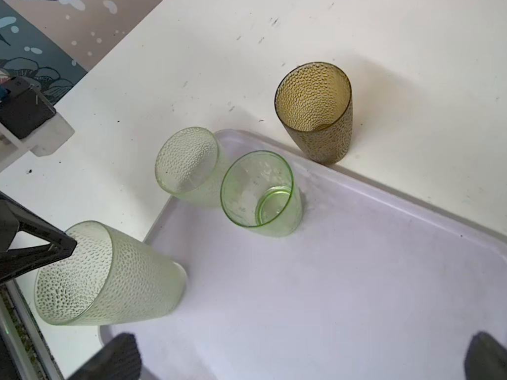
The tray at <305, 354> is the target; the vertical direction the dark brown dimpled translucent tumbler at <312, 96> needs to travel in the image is down.
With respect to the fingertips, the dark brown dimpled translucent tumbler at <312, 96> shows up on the right side of the frame.
